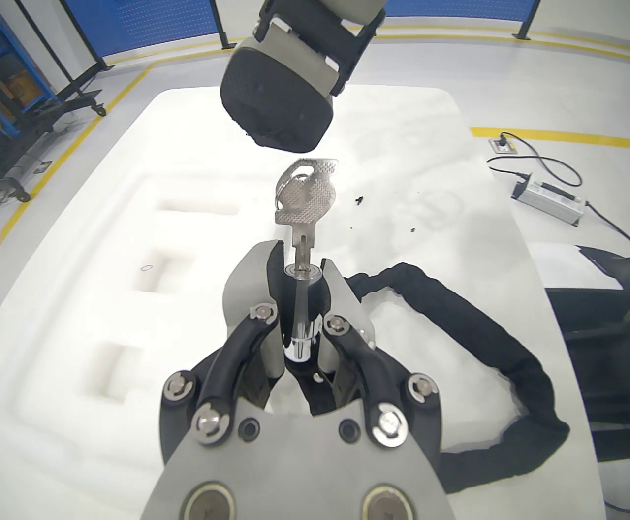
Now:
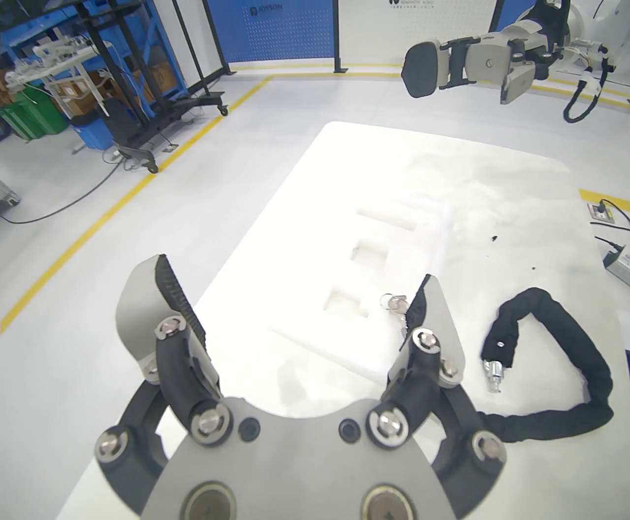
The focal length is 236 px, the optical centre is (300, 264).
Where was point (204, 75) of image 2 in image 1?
[74, 76]
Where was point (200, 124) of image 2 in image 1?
[76, 131]
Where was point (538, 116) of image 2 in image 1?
[430, 65]
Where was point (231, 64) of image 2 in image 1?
[107, 57]
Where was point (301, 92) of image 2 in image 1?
[188, 75]
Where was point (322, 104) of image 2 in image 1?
[213, 84]
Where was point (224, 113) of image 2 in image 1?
[102, 113]
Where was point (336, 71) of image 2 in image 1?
[225, 47]
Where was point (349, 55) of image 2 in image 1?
[234, 28]
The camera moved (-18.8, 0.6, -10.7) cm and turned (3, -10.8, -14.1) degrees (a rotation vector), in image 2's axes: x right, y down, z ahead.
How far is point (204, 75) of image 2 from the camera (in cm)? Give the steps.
In image 1: (74, 76)
Lens distortion: too large to triangulate
Estimated depth ≈ 277.4 cm
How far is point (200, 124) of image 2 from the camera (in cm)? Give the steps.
In image 1: (76, 131)
Lens distortion: too large to triangulate
Estimated depth ≈ 217.3 cm
